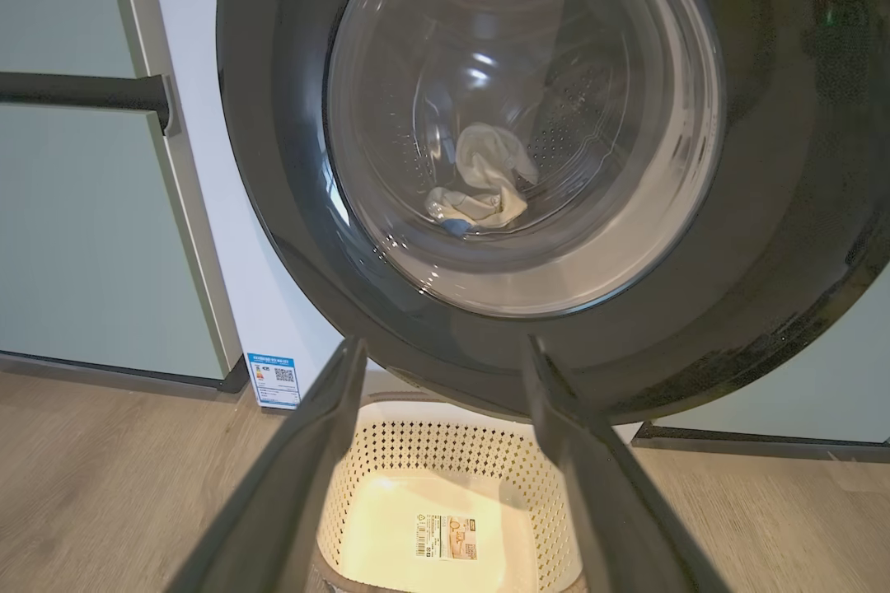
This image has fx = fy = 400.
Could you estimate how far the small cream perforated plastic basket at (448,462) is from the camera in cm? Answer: approx. 57.1 cm
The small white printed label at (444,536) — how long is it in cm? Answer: approx. 7.7 cm
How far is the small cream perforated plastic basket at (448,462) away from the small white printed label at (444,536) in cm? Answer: approx. 9.2 cm
